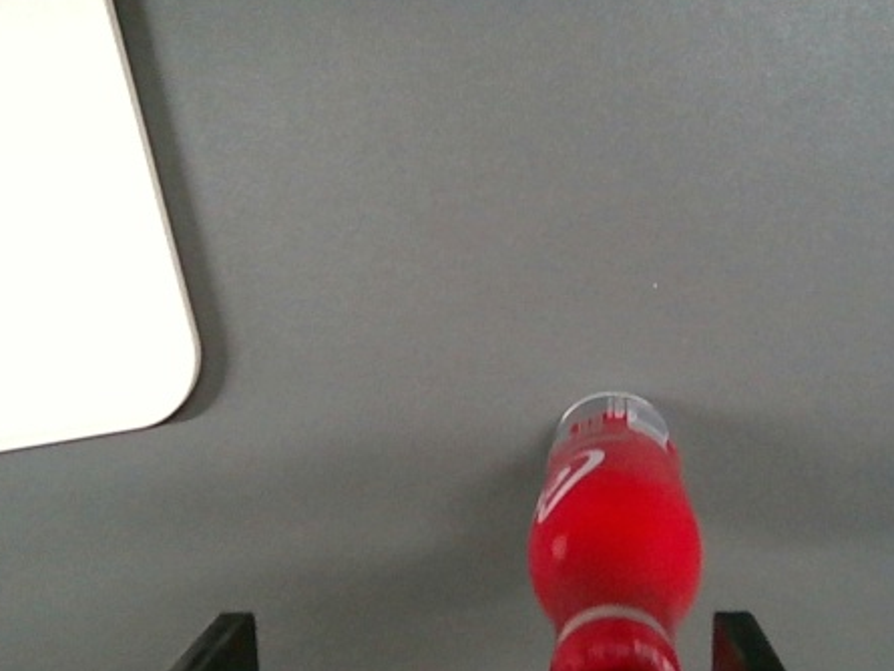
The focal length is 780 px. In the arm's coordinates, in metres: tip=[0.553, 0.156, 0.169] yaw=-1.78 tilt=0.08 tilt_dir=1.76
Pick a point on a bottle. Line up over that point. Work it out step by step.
Bottle: at (611, 571)
Spot straight below the gripper: (533, 422)
Error right in the picture ≈ 0.028 m
Error up in the picture ≈ -0.004 m
Picture right, in the arm's axes = (cos(yaw), sin(yaw)) = (cos(-1.78), sin(-1.78)) = (-0.208, -0.978)
Picture up, in the arm's axes = (-sin(yaw), cos(yaw)) = (0.978, -0.208)
Move = error right × picture right + error up × picture up = 0.028 × (-0.208, -0.978) + (-0.004) × (0.978, -0.208) = (-0.010, -0.027) m
New position = tip + move = (0.553, 0.156) + (-0.010, -0.027) = (0.543, 0.129) m
Length of the move = √((-0.010)² + (-0.027)²) = 0.029 m
Already lined up (within 0.02 m)? 0.029 ≥ 0.02, so no
